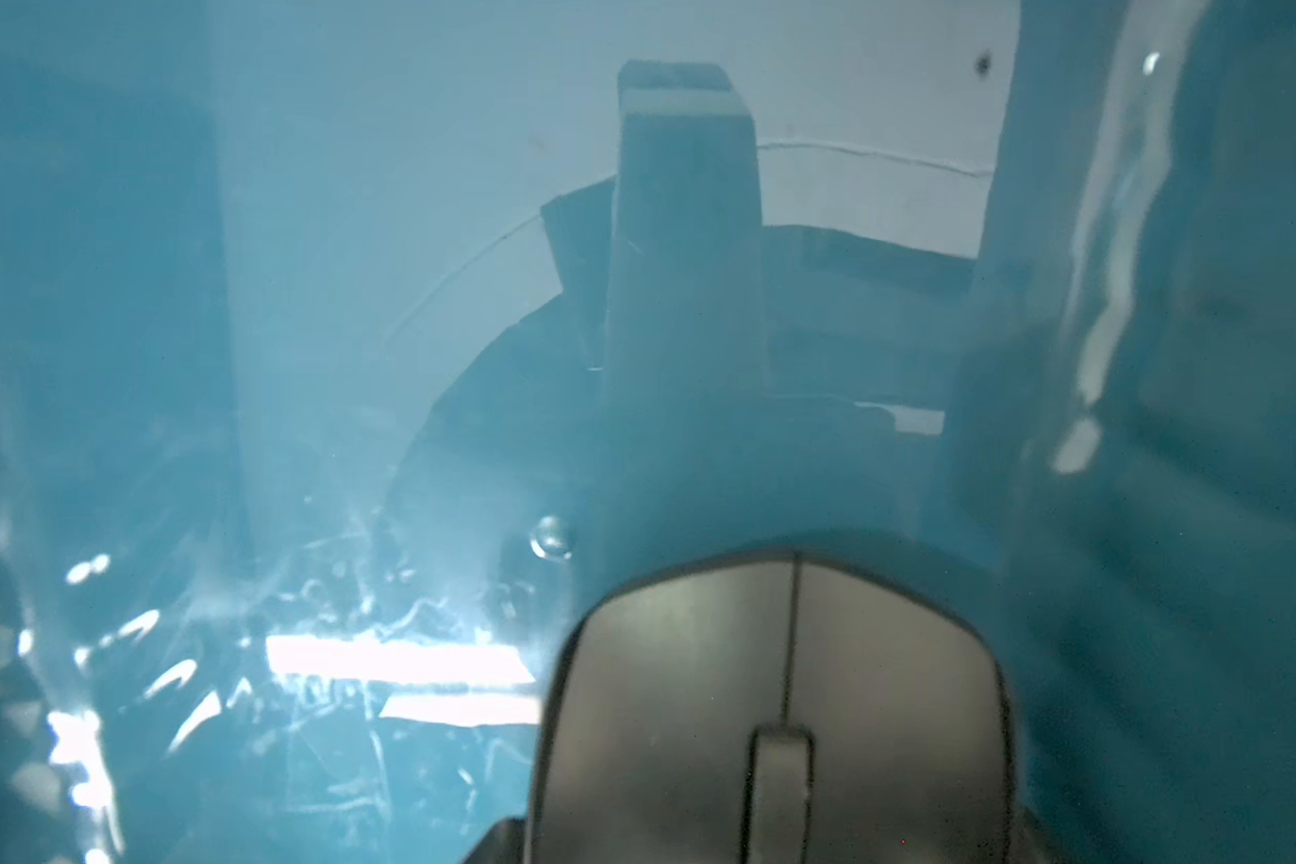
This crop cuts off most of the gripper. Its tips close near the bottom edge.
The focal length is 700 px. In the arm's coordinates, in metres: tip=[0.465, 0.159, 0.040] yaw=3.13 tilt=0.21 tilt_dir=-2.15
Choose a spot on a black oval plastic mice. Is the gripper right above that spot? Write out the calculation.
Black oval plastic mice: pixel (771, 821)
Where the gripper would land: (754, 851)
Gap right in the image ≈ 0.001 m
Gap up in the image ≈ 0.016 m
Image right, in the arm's axes = (cos(yaw), sin(yaw)) = (cos(3.13), sin(3.13)) = (-1.000, 0.012)
Image up, in the arm's axes = (-sin(yaw), cos(yaw)) = (-0.012, -1.000)
Move = gap right × image right + gap up × image up = 0.001 × (-1.000, 0.012) + 0.016 × (-0.012, -1.000) = (-0.001, -0.016) m
Target = tip + move = (0.465, 0.159) + (-0.001, -0.016) = (0.464, 0.143) m
Distance to move = √((-0.001)² + (-0.016)²) = 0.016 m
Lined up (within 0.02 m)? 0.016 < 0.02, so yes
